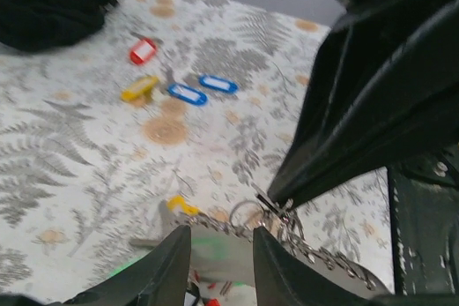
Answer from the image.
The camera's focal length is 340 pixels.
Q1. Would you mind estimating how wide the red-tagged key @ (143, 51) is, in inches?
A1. Close to 1.0 in.

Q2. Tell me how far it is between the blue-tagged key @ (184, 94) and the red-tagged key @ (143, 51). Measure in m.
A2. About 0.094 m, straight-line.

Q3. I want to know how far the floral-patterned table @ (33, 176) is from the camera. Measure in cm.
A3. The camera is 28.8 cm from the floral-patterned table @ (33, 176).

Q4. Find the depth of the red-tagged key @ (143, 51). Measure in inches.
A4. Maybe 16.8 in.

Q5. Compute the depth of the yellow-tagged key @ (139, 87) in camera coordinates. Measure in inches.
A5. It's roughly 14.7 in from the lens.

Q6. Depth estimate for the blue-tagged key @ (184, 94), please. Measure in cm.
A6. Looks like 38.8 cm.

